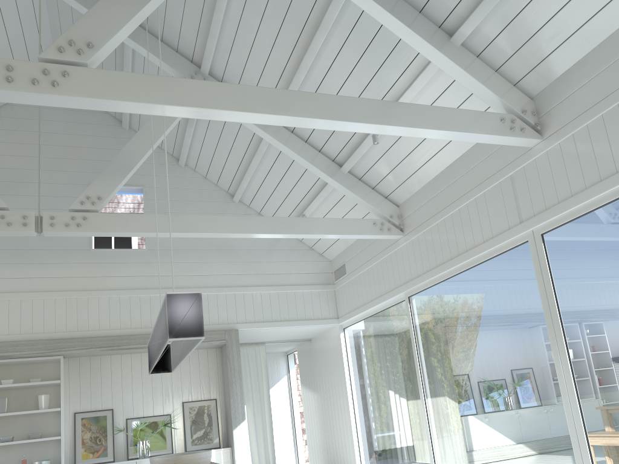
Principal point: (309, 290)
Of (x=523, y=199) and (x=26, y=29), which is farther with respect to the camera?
(x=26, y=29)

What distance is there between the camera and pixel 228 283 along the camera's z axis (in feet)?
26.3

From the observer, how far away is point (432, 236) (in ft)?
19.5

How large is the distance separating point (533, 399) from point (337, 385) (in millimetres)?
4267

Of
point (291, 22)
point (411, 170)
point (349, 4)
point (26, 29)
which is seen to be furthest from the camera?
point (26, 29)

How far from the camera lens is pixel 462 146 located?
5309 millimetres

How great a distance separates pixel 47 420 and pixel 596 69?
7.36 metres

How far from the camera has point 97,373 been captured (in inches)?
292

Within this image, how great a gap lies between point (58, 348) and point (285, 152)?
3.86m

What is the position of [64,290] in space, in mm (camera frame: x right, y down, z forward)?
(-3312, -2, 7217)

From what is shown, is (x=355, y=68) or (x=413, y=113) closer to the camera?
(x=413, y=113)

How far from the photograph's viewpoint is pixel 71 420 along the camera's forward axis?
23.5 feet

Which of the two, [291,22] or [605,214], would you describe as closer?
[605,214]

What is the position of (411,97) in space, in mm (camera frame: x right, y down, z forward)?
(960, -1809, 4994)

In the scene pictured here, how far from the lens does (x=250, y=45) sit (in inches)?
217

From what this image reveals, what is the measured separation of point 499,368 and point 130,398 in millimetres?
5012

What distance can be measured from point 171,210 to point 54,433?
3508 millimetres

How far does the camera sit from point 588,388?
4088 mm

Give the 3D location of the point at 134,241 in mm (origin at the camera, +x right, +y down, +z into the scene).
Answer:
(-3650, -1012, 11114)

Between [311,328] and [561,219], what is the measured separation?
4.86 meters

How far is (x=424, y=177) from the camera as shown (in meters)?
5.96

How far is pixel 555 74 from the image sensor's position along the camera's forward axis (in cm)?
423

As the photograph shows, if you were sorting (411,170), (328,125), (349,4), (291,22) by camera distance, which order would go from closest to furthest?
(328,125) < (349,4) < (291,22) < (411,170)
